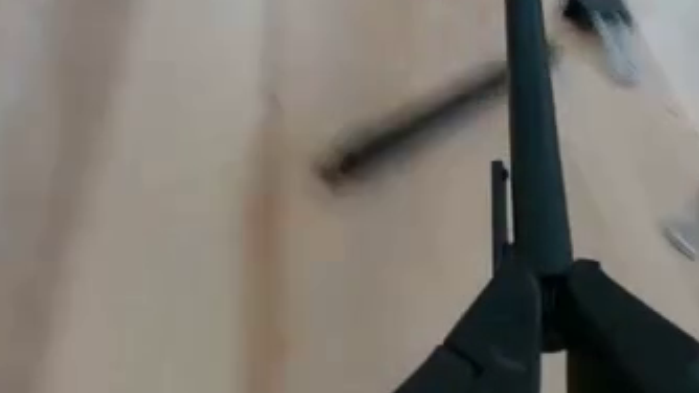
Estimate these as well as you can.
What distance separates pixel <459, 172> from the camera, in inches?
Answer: 8.9 inches
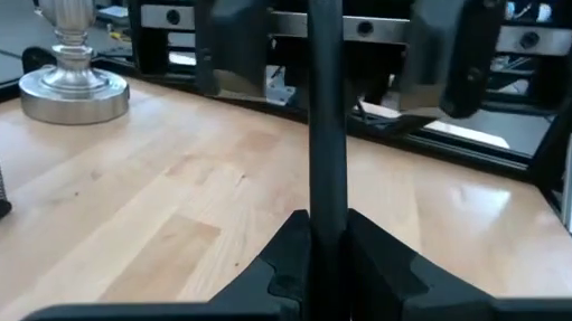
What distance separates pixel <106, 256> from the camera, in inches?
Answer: 11.0 inches
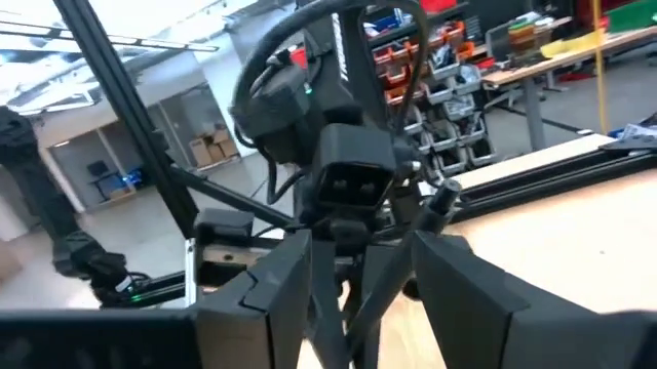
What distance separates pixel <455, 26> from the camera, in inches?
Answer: 73.0 inches
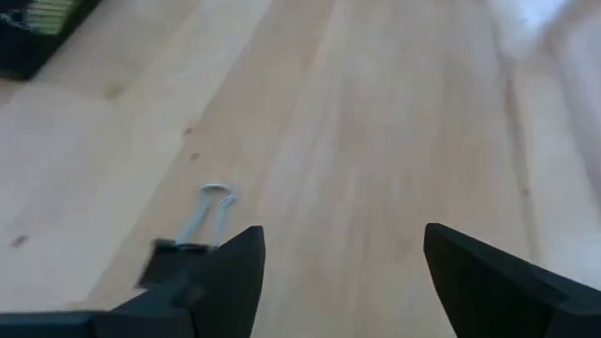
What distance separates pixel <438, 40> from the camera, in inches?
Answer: 10.6 inches
